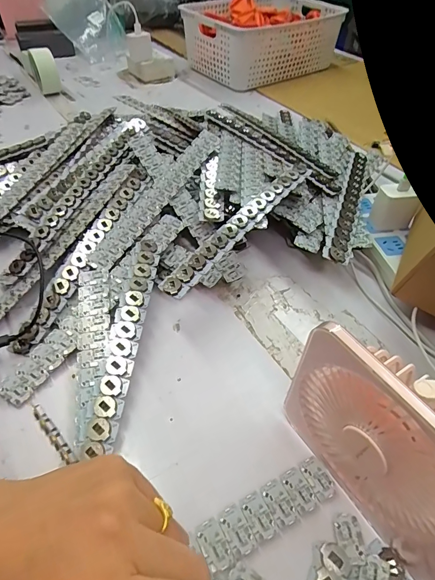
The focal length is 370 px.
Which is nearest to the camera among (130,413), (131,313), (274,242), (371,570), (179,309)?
(371,570)

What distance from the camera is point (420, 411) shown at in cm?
19.1

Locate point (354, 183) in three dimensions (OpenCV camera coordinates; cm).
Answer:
(18.5, -14.4, 48.7)

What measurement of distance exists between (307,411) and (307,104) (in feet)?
2.954

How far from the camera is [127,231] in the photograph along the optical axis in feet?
1.380

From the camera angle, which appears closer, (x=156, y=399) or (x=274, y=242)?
(x=156, y=399)

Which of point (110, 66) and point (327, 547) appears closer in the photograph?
point (327, 547)

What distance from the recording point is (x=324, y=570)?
0.807 ft

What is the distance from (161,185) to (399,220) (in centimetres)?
30.0

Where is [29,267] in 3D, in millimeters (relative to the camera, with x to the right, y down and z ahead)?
(-205, -24, 403)

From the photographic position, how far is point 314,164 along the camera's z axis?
49.1 cm

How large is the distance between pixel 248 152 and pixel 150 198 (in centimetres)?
15.7

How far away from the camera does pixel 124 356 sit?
0.332m

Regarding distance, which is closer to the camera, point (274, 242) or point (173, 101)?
point (274, 242)

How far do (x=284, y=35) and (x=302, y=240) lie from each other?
1.910 feet

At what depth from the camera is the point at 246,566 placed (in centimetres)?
24.8

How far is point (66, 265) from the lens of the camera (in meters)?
0.402

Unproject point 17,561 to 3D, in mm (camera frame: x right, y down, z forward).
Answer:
(-78, 106, 147)

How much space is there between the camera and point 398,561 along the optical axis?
9.91 inches

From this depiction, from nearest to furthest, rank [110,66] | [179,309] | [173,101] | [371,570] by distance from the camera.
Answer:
[371,570]
[179,309]
[173,101]
[110,66]

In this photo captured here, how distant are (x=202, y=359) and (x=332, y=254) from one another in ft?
0.587

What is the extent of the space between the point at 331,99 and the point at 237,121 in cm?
55.7

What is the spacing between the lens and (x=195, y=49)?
85.5cm
